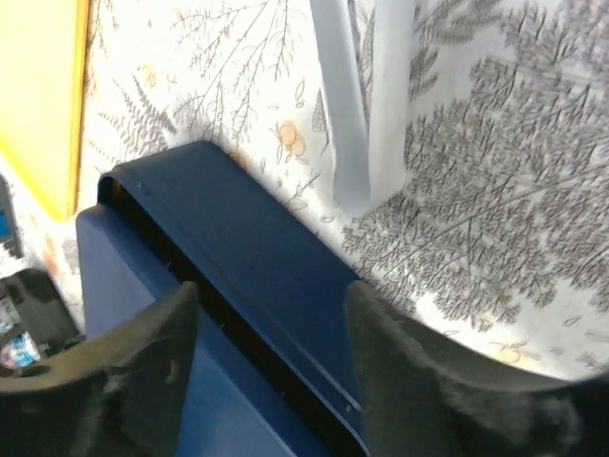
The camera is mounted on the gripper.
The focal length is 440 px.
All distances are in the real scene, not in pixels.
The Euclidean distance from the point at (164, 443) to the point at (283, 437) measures 85 mm.
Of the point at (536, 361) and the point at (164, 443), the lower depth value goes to the point at (164, 443).
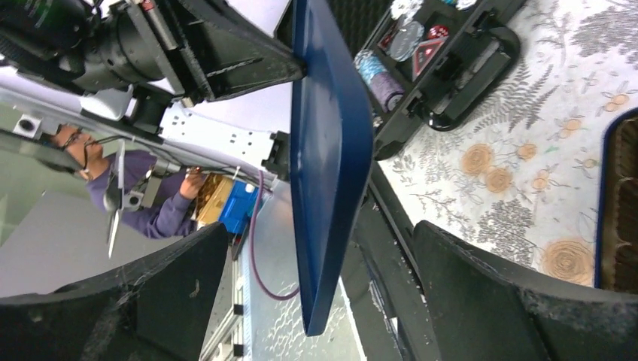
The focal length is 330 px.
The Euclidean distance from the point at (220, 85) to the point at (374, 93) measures 284 mm.
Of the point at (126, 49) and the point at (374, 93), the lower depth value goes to the point at (126, 49).
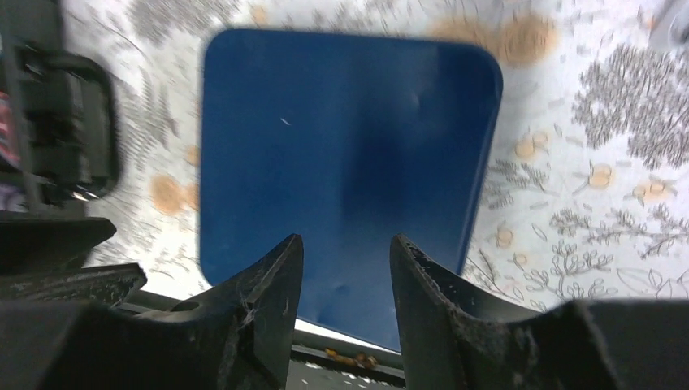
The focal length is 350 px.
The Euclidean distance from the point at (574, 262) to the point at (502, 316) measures 212 mm.
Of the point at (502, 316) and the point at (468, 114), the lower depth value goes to the point at (502, 316).
